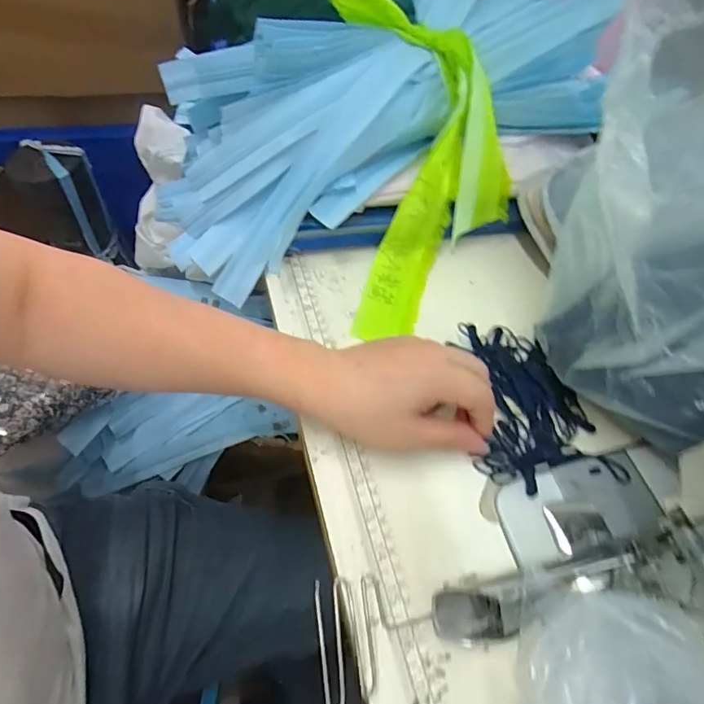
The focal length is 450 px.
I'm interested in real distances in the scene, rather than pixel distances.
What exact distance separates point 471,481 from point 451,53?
371 mm

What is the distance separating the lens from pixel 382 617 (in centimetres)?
30.6

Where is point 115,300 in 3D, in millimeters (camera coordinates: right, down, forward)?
(-159, -35, 290)

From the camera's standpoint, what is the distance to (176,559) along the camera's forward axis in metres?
0.45

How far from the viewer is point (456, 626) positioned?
294 millimetres

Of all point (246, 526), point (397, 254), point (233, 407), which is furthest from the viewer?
point (233, 407)

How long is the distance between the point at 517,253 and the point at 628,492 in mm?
227

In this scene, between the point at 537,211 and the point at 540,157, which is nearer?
the point at 537,211

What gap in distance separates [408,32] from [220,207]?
0.771ft

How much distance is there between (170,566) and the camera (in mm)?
449

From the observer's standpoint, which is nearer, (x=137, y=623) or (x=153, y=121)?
(x=137, y=623)

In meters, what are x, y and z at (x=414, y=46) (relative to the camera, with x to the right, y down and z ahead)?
(0.056, -0.279, 0.404)

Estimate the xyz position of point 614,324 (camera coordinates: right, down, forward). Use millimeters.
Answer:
(167, -19, 306)

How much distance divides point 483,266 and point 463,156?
0.11 m

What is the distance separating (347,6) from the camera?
0.39m

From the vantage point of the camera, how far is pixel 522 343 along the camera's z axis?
0.41m

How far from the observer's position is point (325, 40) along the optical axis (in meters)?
0.36

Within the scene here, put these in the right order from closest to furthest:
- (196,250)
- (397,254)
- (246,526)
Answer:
(196,250) < (397,254) < (246,526)

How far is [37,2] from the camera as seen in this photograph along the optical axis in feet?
2.16

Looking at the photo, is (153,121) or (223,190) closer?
(223,190)

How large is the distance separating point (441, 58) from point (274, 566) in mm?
528

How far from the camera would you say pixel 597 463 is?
36.7 centimetres

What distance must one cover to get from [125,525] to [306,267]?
1.096ft
